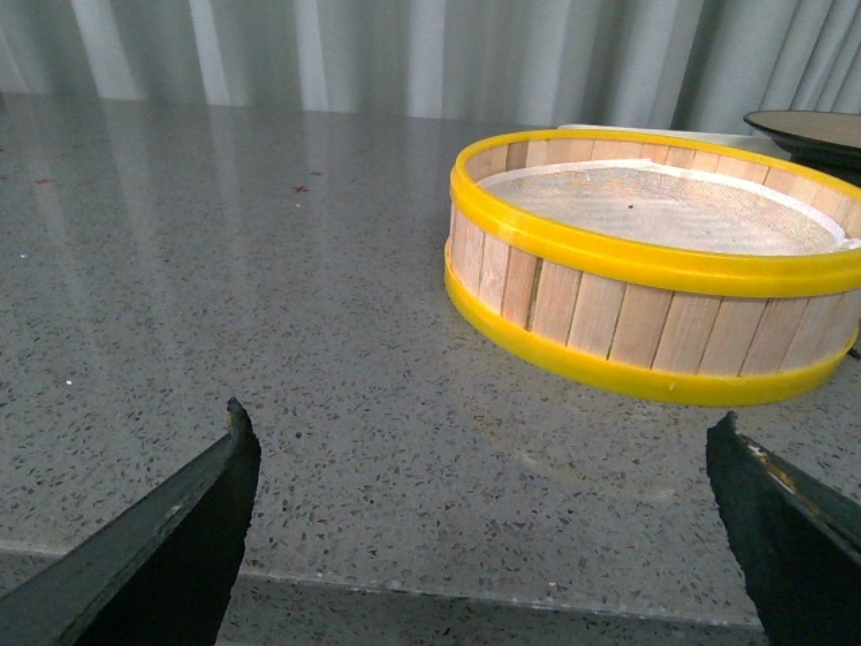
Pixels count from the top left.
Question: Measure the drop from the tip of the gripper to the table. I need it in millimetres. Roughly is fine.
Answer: 69 mm

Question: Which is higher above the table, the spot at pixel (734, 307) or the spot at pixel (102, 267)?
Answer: The spot at pixel (734, 307)

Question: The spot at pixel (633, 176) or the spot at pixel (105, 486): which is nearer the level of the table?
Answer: The spot at pixel (105, 486)

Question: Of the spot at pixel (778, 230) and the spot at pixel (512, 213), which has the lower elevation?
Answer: The spot at pixel (778, 230)

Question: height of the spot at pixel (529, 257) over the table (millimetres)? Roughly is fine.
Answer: 50 mm

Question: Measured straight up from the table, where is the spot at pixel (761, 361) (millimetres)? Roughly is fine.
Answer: 22 mm

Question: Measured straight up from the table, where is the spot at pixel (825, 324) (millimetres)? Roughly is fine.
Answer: 36 mm

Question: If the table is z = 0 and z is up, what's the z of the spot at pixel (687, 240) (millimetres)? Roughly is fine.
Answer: 26 mm

